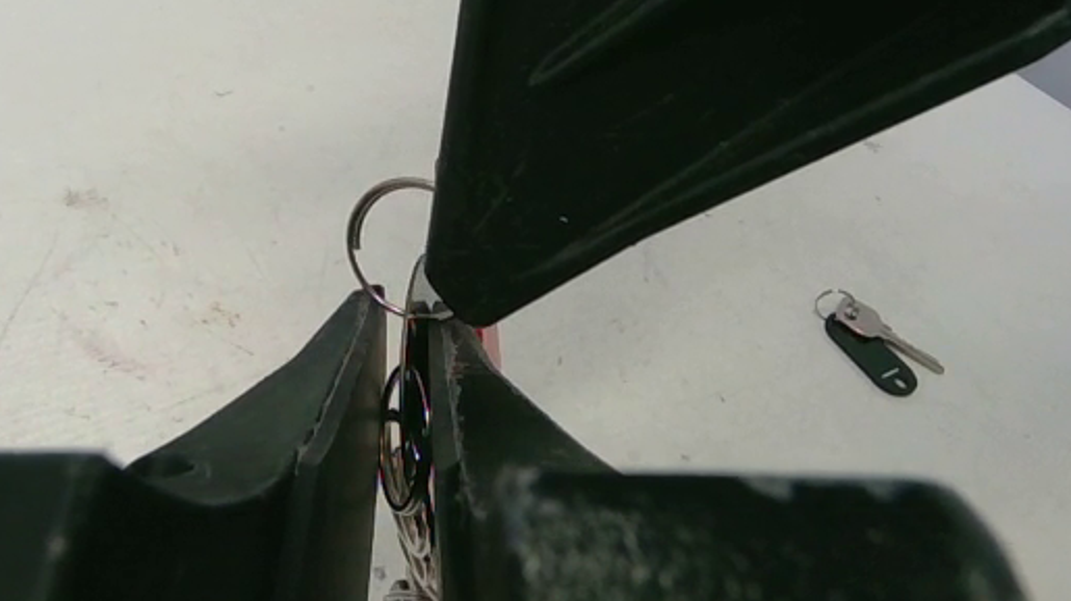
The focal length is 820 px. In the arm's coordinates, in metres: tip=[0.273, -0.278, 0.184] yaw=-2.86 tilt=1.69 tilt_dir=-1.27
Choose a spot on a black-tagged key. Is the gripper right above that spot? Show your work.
Black-tagged key: pixel (889, 373)
Going straight down, the gripper lands at: (407, 315)
Error right in the image ≈ 0.238 m
Error up in the image ≈ 0.129 m (as if seen from straight overhead; perspective puts the point's pixel below the landing spot)
Image right, in the arm's axes = (cos(yaw), sin(yaw)) = (cos(-2.86), sin(-2.86)) = (-0.961, -0.278)
Image up, in the arm's axes = (-sin(yaw), cos(yaw)) = (0.278, -0.961)
Move = error right × image right + error up × image up = 0.238 × (-0.961, -0.278) + 0.129 × (0.278, -0.961) = (-0.193, -0.190) m
Target = tip + move = (0.273, -0.278) + (-0.193, -0.190) = (0.080, -0.468) m
Length of the move = √((-0.193)² + (-0.190)²) = 0.271 m
Lined up (within 0.02 m)? 0.271 ≥ 0.02, so no
